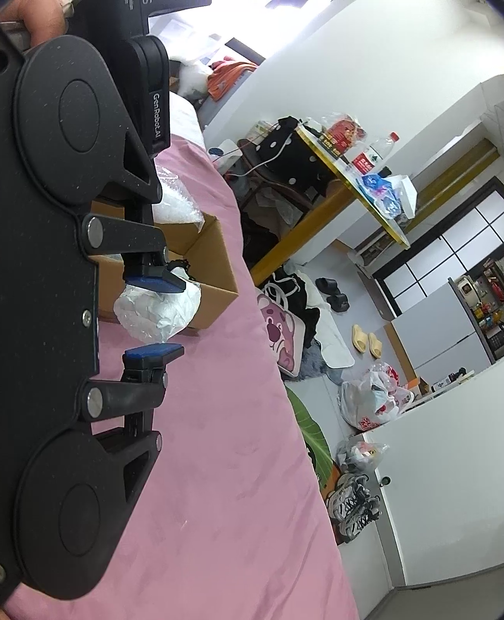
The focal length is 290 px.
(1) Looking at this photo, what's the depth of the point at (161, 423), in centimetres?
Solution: About 28.4 cm
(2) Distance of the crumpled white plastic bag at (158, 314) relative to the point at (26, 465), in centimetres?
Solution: About 10.5 cm
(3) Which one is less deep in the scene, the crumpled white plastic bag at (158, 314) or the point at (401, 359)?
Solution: The crumpled white plastic bag at (158, 314)
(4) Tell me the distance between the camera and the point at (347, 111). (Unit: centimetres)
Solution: About 122.9 cm
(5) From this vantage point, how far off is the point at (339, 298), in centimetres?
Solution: About 184.8 cm
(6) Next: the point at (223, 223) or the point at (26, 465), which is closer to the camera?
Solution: The point at (26, 465)
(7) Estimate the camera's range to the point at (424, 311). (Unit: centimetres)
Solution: About 209.4 cm
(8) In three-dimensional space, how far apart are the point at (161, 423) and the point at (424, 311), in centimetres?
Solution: About 240.4 cm
